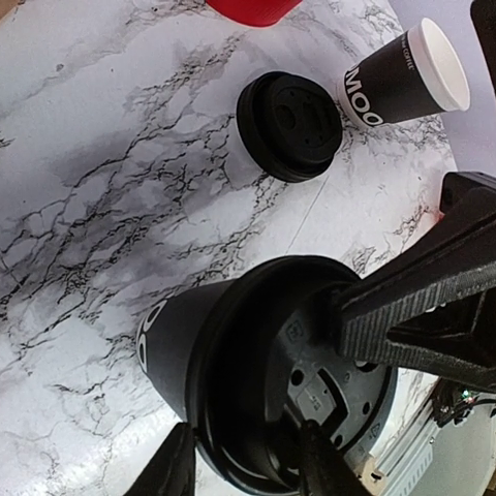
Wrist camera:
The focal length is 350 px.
Is the black lid at column 288, row 118 on the gripper's line, within 3.6 cm?
=> no
Where does the cup at column 414, row 78 sit laterally compared with the fingertips in centimetres? Just the number. Positive means right.
=> +13.7
Relative to the claw's center line in the wrist camera, how far up or down is the cup at column 414, row 78 in centimetres? Just the number. Positive means up.
=> +11.9
How far in the gripper's pointing direction does the black lid at column 288, row 118 lie beyond the fingertips in centimetres? Just the number.
=> 18.3
